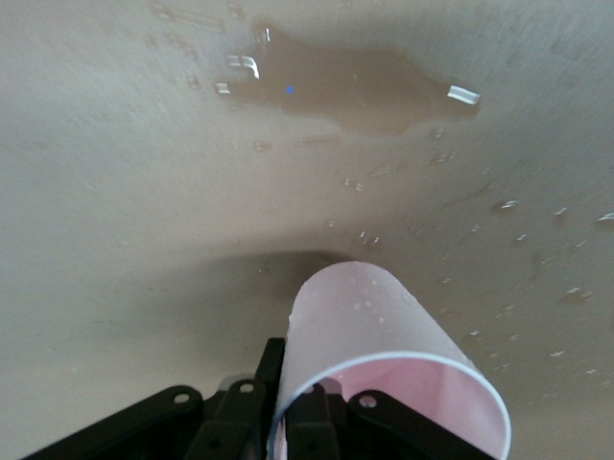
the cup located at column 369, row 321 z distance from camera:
0.124 m
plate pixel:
Not visible
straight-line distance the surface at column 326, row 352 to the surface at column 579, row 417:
0.241 m
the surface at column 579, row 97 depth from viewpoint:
0.172 m
